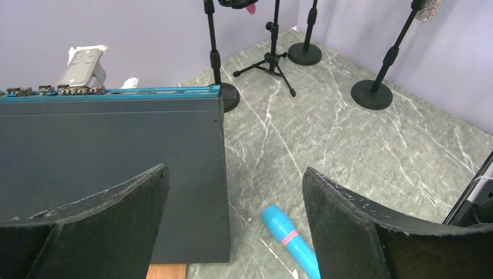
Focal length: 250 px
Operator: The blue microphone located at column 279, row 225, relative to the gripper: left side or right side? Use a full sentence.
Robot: Aligning the TCP with the blue microphone located at column 279, row 225 requires a shift to the right.
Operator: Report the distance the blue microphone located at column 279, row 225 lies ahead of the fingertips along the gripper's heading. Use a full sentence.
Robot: Counting only the direction the gripper points, the blue microphone located at column 279, row 225 is ahead of the jaw tips by 8.6 cm.
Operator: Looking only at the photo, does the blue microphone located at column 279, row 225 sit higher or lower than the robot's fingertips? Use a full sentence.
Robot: The blue microphone located at column 279, row 225 is lower in the photo.
